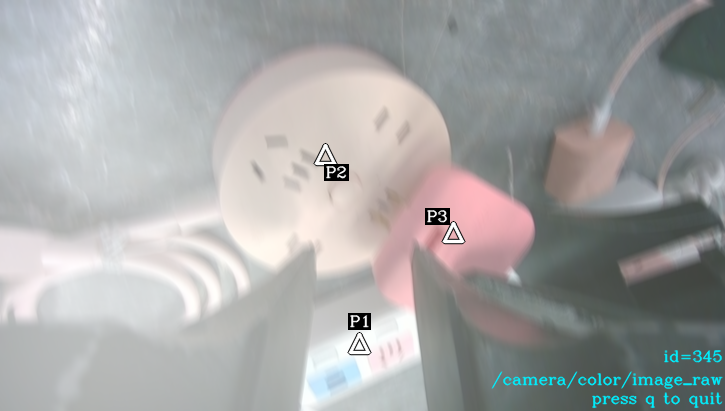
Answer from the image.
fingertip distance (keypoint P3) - 3.9 cm
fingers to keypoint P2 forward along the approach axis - 2.5 cm
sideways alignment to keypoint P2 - Left: 1.4 cm
